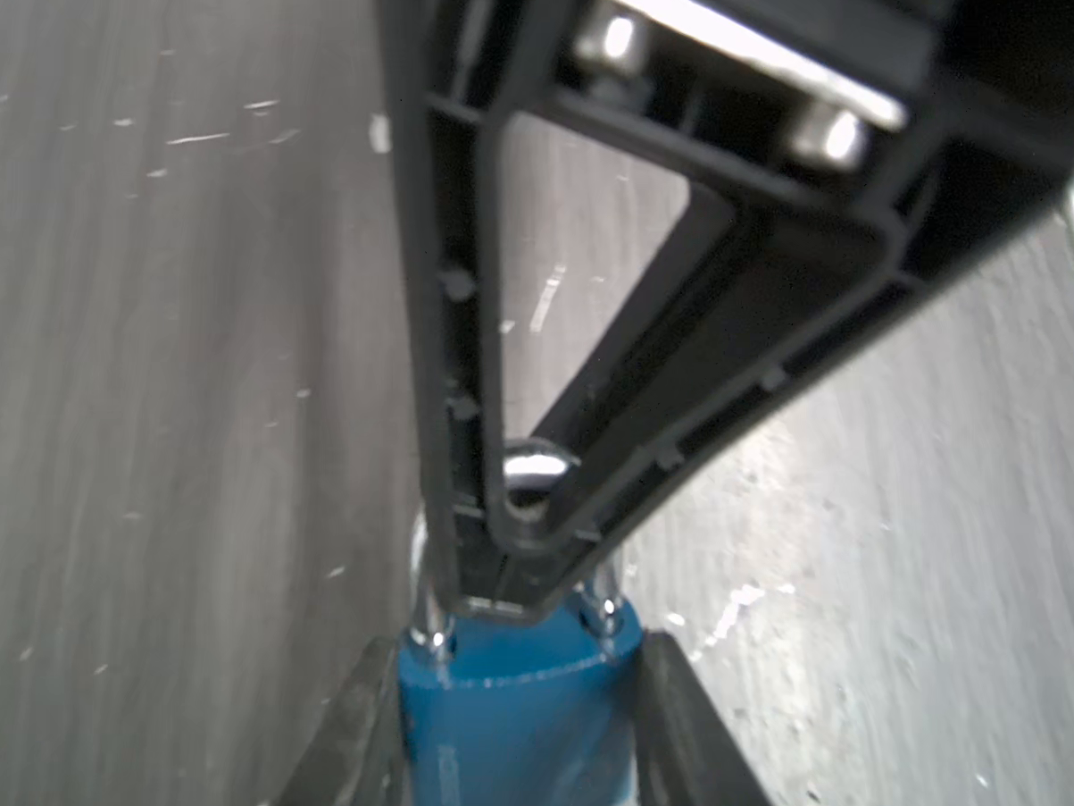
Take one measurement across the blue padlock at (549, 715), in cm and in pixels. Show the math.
True size ≈ 3.3 cm
Endpoints: (403, 733), (631, 706)
Apparent size = sqrt((631 - 403)^2 + (733 - 706)^2) = 230 px
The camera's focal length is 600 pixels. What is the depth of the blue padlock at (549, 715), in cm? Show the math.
Depth = focal length * true size / apparent size = 600 * 3.3 / 230 = 8.6 cm
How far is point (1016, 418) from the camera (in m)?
0.166
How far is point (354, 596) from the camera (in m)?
0.151
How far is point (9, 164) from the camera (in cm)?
18.4
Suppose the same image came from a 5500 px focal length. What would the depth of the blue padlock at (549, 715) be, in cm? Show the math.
Depth = focal length * true size / apparent size = 5500 * 3.3 / 230 = 78.9 cm
